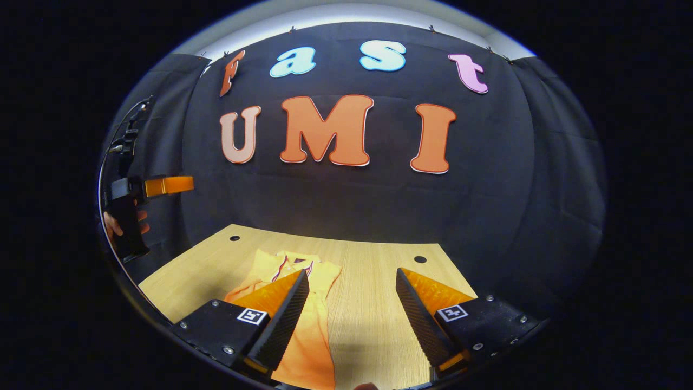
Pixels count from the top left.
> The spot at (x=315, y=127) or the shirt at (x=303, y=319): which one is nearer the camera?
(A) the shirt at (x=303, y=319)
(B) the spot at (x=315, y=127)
A
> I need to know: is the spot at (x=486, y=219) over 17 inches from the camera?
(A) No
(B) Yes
B
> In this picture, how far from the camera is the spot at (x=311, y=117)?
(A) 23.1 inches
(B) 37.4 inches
A
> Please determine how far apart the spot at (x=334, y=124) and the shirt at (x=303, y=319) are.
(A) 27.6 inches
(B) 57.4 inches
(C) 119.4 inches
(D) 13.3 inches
A
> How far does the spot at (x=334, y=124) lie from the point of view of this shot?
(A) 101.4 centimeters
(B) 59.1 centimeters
B
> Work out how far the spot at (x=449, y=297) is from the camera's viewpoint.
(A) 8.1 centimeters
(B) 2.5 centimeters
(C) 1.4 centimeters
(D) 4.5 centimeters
A
